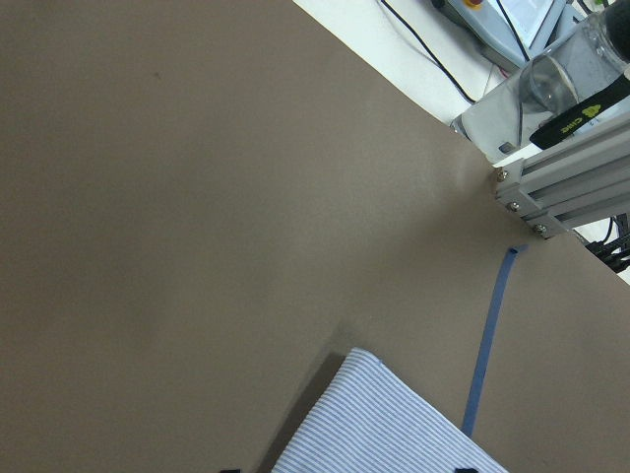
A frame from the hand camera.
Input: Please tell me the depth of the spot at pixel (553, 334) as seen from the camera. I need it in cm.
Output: Close to 36.5 centimetres.
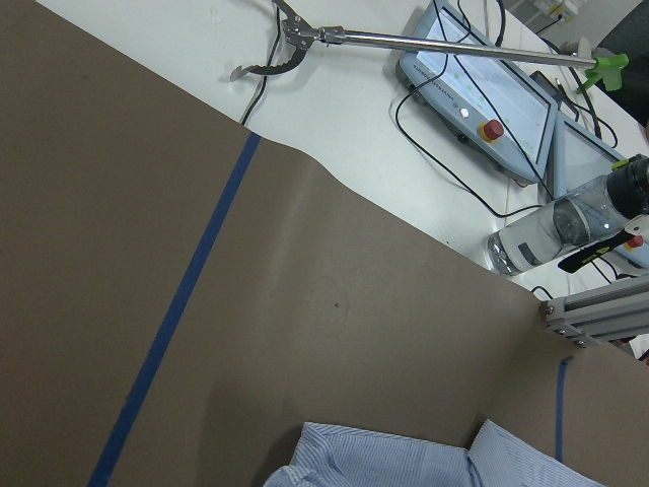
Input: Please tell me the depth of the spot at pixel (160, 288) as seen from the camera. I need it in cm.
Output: Close to 33.2 centimetres.
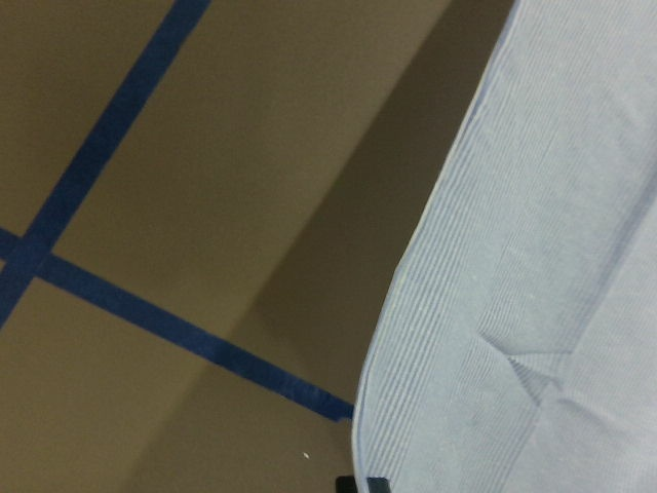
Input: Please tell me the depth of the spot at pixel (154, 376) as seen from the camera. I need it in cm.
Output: Close to 19.1 centimetres.
